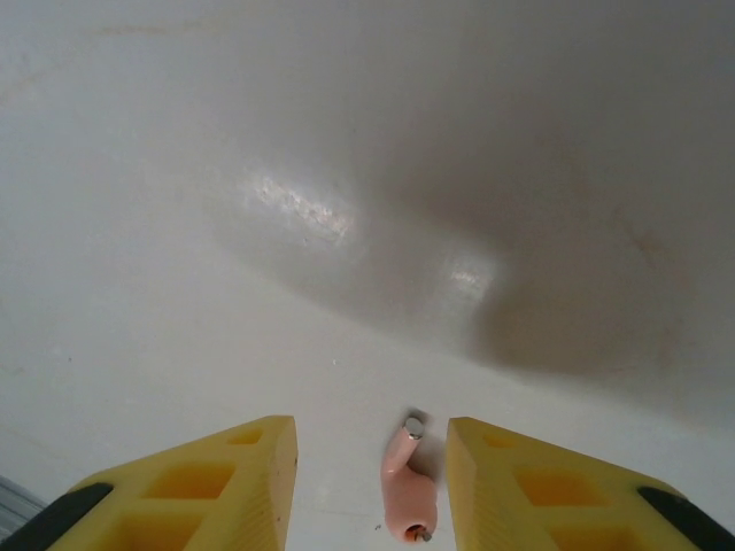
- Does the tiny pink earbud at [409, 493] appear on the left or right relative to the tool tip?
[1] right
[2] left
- 1
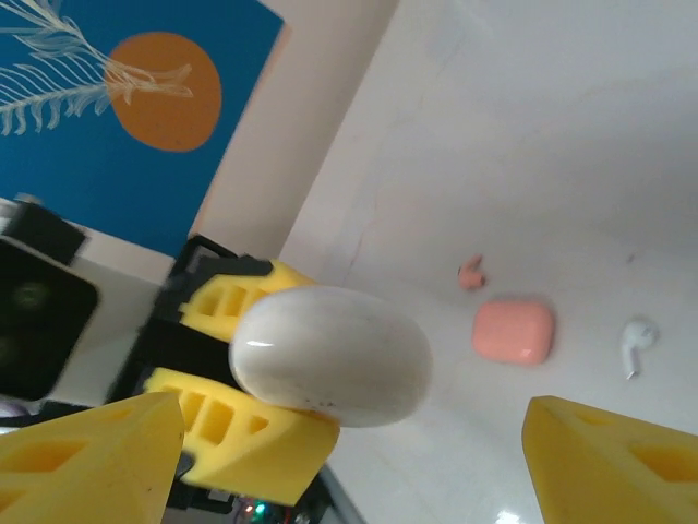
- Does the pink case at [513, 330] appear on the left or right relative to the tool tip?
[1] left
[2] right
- 2
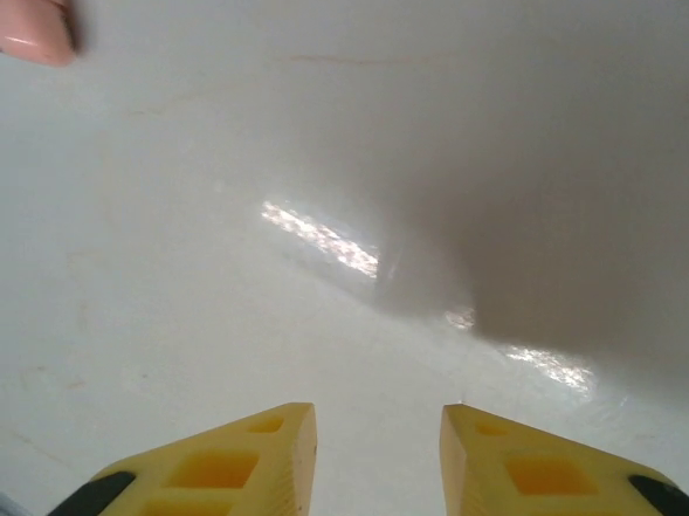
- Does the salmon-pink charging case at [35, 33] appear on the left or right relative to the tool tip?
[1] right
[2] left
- 2
